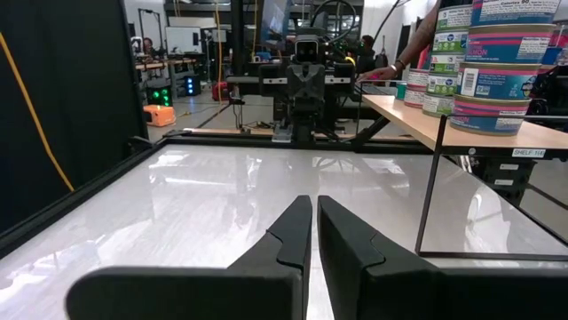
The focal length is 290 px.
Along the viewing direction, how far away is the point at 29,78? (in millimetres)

1268 mm

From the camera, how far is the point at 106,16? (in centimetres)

146.3 cm

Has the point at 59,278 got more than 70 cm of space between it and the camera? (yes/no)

no

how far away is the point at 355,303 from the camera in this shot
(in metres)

0.067 m

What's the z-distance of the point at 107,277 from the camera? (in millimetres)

35 mm

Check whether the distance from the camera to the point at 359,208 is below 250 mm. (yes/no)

no

